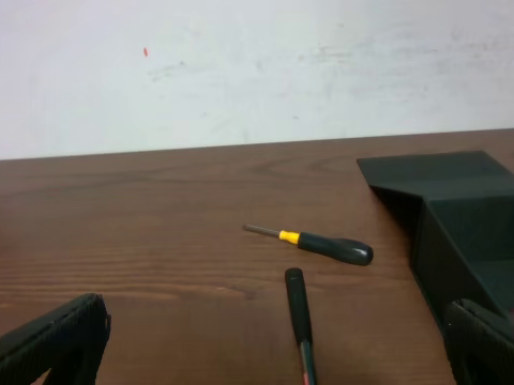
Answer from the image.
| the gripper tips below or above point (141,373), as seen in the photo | above |
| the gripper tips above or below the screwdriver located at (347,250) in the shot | below |
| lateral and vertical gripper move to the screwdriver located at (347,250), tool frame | 69 mm right, then 131 mm down |
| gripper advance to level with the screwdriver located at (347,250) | 214 mm |
